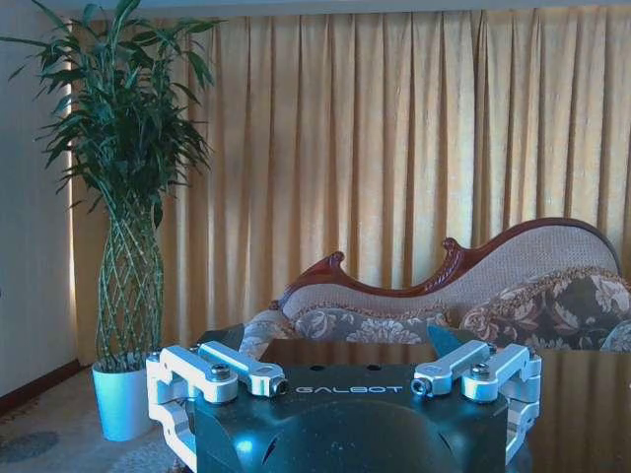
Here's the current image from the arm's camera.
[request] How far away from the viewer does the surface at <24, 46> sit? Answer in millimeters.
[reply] 2166
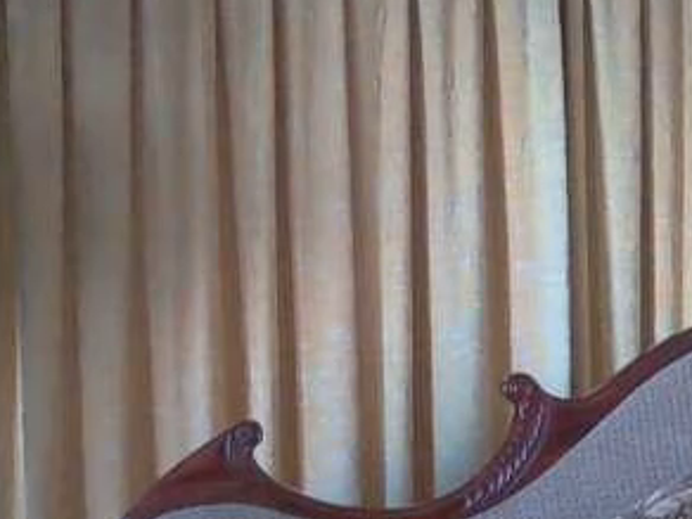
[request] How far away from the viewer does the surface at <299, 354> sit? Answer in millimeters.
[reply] 2390
